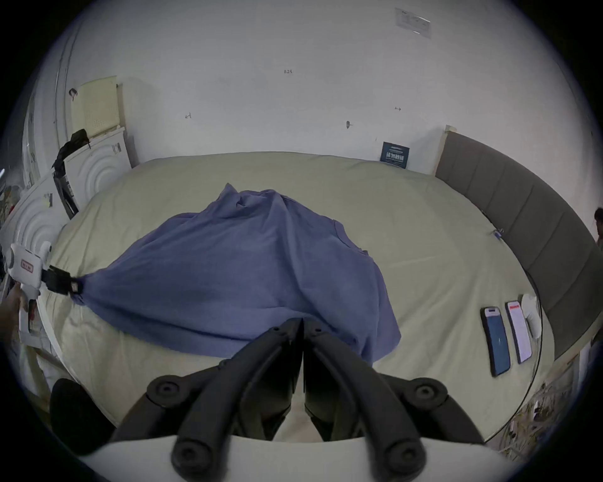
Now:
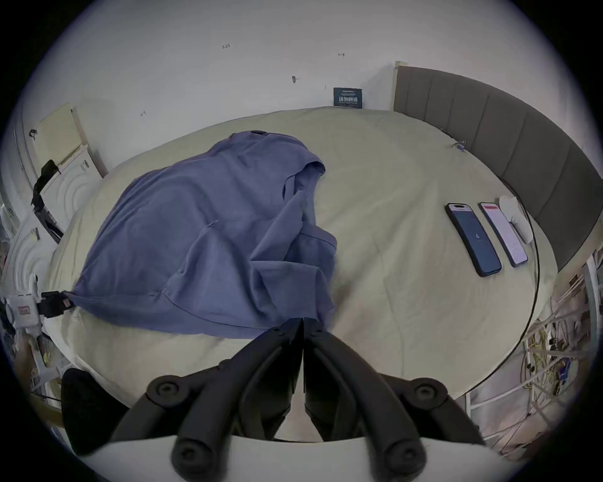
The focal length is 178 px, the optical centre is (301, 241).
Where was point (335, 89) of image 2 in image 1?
[385, 144]
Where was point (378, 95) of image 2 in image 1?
[423, 157]
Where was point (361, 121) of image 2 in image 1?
[409, 190]
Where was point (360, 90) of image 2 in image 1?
[407, 149]
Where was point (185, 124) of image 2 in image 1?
[229, 141]
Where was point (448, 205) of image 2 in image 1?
[483, 310]
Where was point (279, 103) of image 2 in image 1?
[328, 145]
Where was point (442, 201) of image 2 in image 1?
[479, 305]
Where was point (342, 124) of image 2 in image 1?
[395, 192]
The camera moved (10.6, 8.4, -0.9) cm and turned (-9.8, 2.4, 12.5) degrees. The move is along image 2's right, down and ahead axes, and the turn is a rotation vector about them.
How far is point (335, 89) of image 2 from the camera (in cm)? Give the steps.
Same point in image 1: (385, 144)
Lens distortion: too large to triangulate
Estimated depth ~ 77.1 cm
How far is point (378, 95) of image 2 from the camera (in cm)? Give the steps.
Same point in image 1: (423, 157)
Lens distortion: too large to triangulate
Estimated depth ~ 78.5 cm
